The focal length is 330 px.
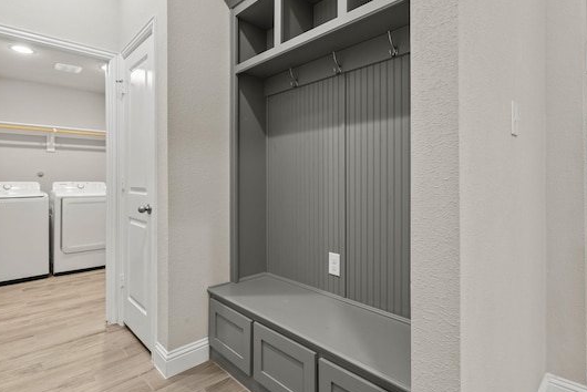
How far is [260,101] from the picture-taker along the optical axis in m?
2.12

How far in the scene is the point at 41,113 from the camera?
159 inches

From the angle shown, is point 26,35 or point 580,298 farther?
point 26,35

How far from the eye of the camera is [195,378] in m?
1.80

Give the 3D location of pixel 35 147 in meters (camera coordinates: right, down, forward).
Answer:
(-3.21, -0.61, 4.03)

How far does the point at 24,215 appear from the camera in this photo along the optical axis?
3367mm

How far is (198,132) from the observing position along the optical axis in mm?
1885

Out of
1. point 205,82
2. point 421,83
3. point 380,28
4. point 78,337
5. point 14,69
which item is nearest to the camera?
point 421,83

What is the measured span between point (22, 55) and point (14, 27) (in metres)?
1.58

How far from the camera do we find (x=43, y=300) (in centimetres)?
290

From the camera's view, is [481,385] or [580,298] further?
[580,298]

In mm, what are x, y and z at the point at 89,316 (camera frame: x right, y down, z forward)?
(-1590, 929, 2587)

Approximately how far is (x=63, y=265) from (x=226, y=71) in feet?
10.1

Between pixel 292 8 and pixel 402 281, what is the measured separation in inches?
59.1

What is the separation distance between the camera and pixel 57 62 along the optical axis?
3.37 m

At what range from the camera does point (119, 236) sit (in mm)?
2390

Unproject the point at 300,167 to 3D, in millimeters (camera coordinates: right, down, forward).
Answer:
(42, -172, 1951)

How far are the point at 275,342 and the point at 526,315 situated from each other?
3.36ft

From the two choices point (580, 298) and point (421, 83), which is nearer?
point (421, 83)

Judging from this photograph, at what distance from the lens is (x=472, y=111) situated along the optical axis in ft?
2.57

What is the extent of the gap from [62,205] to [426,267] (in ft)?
13.1

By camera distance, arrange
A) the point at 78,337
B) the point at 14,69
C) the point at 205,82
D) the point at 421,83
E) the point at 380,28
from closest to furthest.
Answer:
1. the point at 421,83
2. the point at 380,28
3. the point at 205,82
4. the point at 78,337
5. the point at 14,69

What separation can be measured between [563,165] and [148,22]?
7.55 ft
